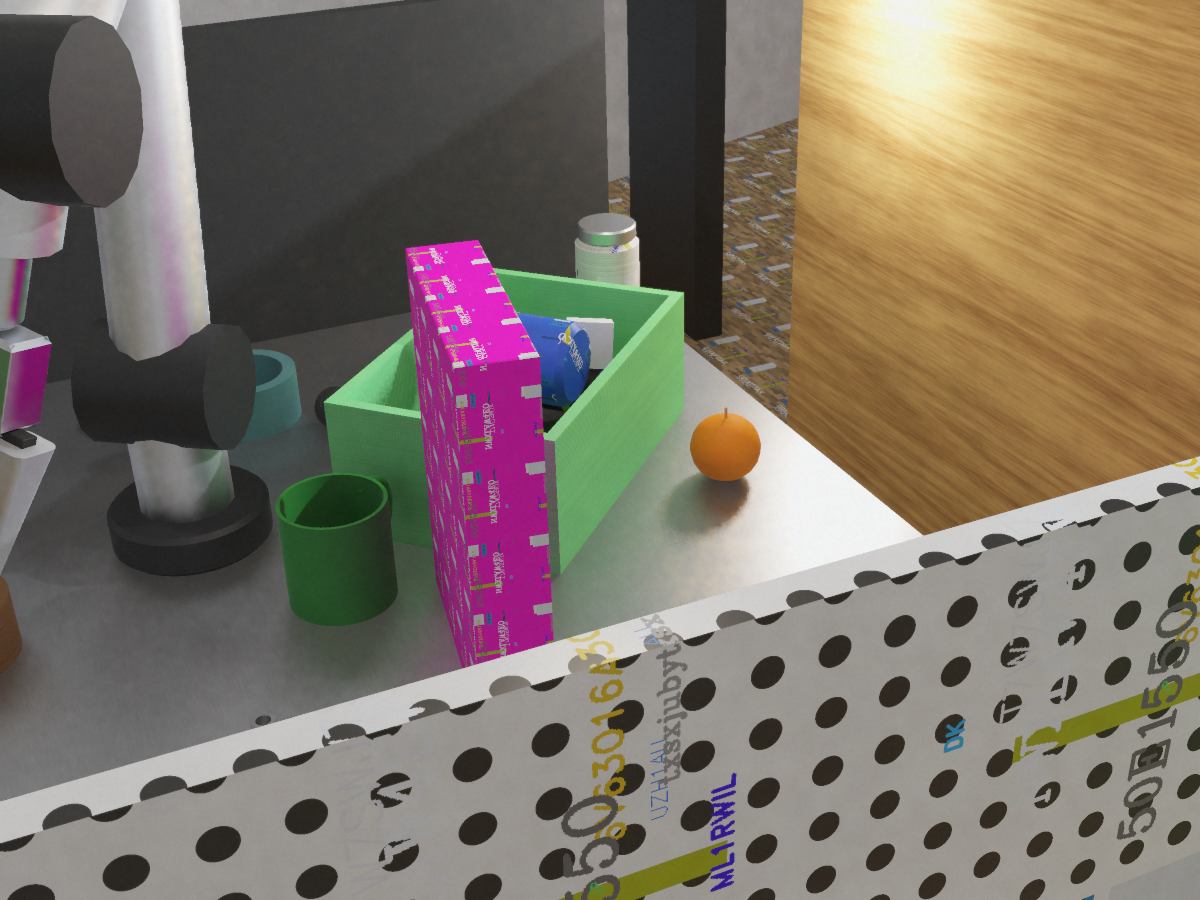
| the point at column 156, row 109 camera distance | 108cm. |
| camera-to-point at column 515, row 745 distance | 54cm. |
| z offset the point at column 607, row 272 from the box seen at column 481, row 453 | 59cm. |
| foreground pick, the point at column 138, row 227 vs the point at column 808, row 310 | The point at column 138, row 227. |
